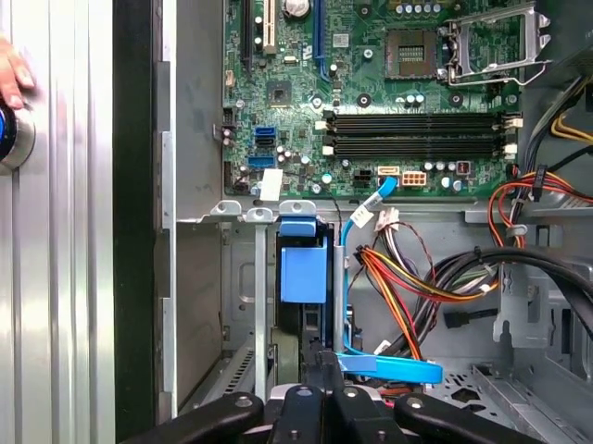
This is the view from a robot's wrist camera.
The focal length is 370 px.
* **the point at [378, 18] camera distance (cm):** 30.2
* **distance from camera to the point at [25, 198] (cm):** 35.4
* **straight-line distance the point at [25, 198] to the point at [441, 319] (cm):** 40.8
